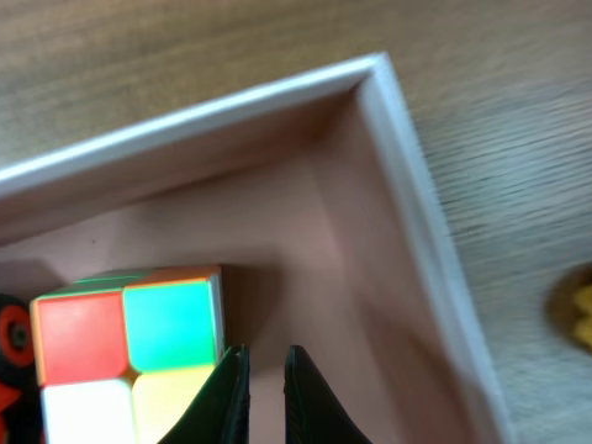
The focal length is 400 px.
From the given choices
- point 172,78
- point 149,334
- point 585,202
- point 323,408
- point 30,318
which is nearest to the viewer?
point 323,408

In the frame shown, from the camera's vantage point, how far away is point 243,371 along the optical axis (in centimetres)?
7.9

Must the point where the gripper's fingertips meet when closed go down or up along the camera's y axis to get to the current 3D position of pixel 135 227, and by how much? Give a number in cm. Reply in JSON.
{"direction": "up", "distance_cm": 3.2}

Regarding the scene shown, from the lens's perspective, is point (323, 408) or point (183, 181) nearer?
point (323, 408)

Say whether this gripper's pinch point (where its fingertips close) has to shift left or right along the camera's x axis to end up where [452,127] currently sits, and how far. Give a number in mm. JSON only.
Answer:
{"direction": "right", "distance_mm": 75}

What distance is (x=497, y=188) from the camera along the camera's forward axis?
0.601 feet

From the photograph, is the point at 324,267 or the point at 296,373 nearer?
the point at 296,373

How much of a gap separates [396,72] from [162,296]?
137 mm

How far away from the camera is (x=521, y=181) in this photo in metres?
0.18

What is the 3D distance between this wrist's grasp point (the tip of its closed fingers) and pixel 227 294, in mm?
74

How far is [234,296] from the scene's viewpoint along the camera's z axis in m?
0.17

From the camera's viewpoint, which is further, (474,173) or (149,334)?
(474,173)

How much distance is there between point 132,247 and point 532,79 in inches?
7.51

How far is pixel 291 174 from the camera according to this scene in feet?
0.56

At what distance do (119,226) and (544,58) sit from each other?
0.20 metres

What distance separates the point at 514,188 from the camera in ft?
0.60

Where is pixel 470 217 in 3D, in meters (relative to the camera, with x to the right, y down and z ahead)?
(0.077, -0.002, 0.181)

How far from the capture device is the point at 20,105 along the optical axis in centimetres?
15.7

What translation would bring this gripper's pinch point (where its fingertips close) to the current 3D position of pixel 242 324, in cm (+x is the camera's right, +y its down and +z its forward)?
(-1.6, 0.9, 7.1)

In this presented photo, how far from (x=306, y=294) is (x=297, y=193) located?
1.70 inches

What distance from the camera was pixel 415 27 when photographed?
18.0cm

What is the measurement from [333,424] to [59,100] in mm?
165

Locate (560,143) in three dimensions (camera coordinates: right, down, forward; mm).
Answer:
(119, -35, 187)

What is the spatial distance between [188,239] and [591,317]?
0.570 ft

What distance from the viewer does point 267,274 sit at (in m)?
0.17

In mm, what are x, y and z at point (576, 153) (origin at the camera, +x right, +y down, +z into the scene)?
(127, -31, 188)

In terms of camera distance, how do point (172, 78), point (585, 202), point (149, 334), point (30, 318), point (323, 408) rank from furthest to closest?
1. point (585, 202)
2. point (172, 78)
3. point (30, 318)
4. point (149, 334)
5. point (323, 408)
